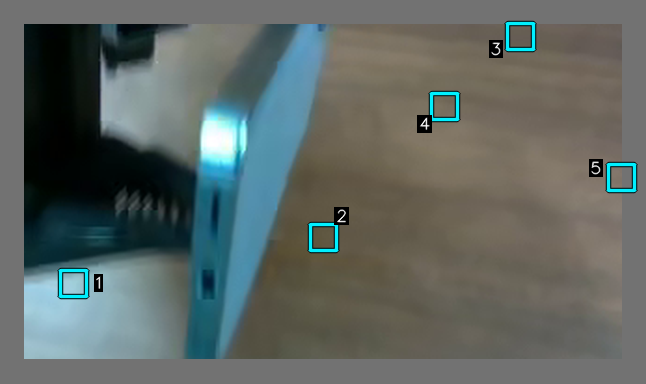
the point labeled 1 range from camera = 36.1 cm
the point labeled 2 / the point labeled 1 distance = 15.9 cm
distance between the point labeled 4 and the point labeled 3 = 6.4 cm
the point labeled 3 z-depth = 39.9 cm
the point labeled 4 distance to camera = 38.8 cm
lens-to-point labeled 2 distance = 36.7 cm
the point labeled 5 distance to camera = 37.5 cm
